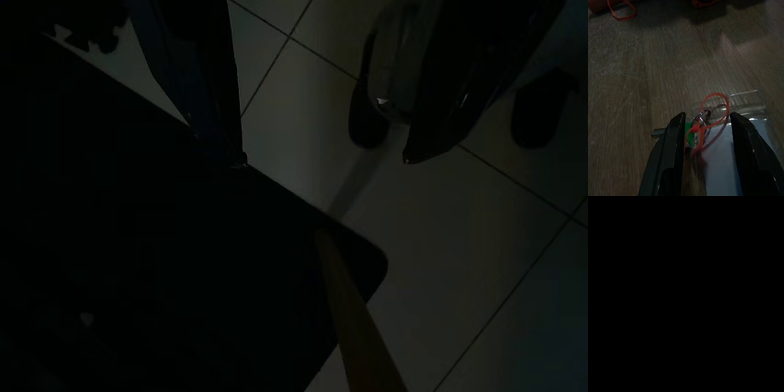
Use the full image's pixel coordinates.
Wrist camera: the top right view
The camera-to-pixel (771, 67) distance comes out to 0.160 metres.
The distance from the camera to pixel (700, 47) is 0.207 metres.
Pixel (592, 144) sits 0.156 metres from the camera.
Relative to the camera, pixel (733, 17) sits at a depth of 0.233 metres.
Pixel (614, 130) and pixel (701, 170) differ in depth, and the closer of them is pixel (701, 170).
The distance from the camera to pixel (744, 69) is 0.167 metres.
